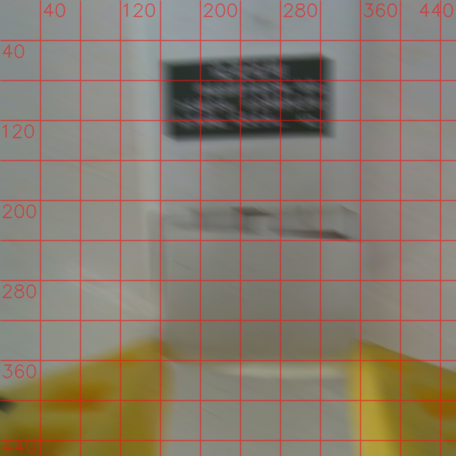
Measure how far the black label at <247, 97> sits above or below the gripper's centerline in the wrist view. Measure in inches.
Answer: A correction of 2.4in up.
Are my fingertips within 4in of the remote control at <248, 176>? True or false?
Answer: True
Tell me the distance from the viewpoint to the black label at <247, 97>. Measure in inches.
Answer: Estimated at 3.3in.
